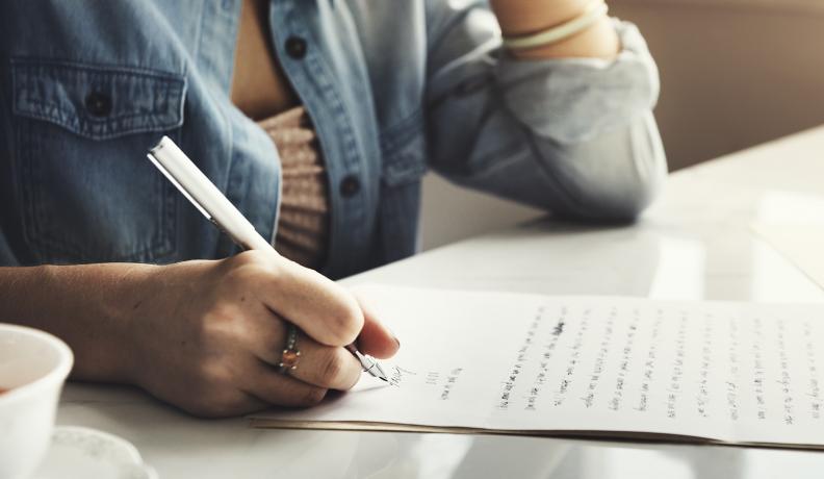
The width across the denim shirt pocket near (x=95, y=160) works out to 4.4 inches.
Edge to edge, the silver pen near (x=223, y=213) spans 0.4 inches.
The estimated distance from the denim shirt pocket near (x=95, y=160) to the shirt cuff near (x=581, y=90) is 11.8 inches.
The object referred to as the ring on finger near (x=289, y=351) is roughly 0.8 inches long.
